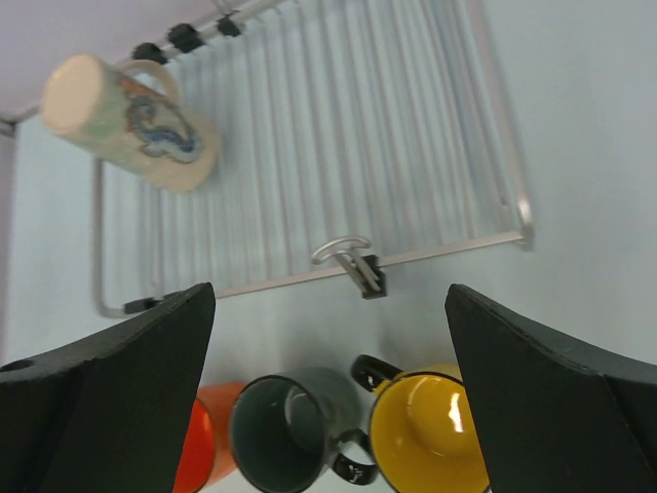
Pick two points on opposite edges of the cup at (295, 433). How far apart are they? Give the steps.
Real span ≈ 11.0 cm
Edges: (232, 446), (359, 421)
Apparent span = √((359 − 232)² + (446 − 421)²) = 129 px
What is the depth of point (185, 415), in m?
0.12
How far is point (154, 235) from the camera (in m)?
0.52
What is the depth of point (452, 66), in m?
0.39
